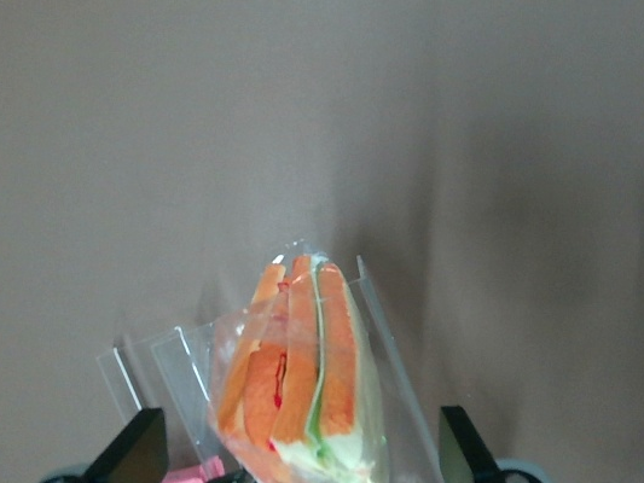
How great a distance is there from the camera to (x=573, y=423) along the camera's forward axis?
39.0 cm

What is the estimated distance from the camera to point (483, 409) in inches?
15.60

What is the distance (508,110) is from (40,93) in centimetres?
40.4

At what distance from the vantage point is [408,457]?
406 mm

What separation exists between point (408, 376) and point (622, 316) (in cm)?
18.7

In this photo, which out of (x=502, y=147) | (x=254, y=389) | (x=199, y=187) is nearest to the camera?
(x=254, y=389)

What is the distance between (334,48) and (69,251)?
0.294 m

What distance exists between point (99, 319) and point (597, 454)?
1.498 ft

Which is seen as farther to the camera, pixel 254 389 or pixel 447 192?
pixel 447 192

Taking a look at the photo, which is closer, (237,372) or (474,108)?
(237,372)

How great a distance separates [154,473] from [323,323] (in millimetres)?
82

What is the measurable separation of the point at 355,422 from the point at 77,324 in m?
0.363

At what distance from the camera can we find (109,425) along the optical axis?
430 millimetres

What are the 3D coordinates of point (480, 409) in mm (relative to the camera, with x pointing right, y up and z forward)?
(138, -147, 397)

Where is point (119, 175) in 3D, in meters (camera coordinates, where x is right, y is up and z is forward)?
(-0.178, 0.058, 0.415)

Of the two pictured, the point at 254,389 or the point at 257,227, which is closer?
the point at 254,389

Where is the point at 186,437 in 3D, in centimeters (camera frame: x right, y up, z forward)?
(-12.3, -18.0, 42.3)

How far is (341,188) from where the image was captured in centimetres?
39.8

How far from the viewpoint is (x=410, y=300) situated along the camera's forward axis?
39.7 centimetres

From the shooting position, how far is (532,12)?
0.375 m

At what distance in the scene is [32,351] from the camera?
0.433m

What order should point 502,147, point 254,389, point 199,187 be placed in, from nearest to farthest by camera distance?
1. point 254,389
2. point 502,147
3. point 199,187

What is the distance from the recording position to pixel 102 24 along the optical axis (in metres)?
0.409
